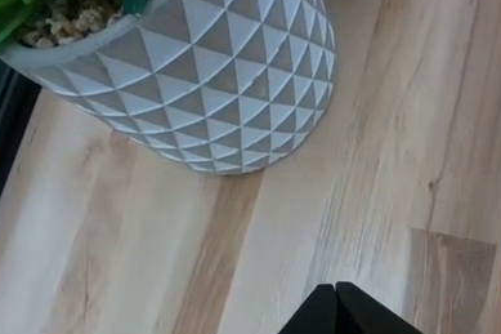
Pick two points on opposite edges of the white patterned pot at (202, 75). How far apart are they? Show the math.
Actual span ≈ 14.0 cm
Edge pixels: (39, 83), (332, 83)
Span in the image = 332 - 39 = 293 px
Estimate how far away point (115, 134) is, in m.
0.307
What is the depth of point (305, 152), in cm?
24.5
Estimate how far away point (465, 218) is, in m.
0.205
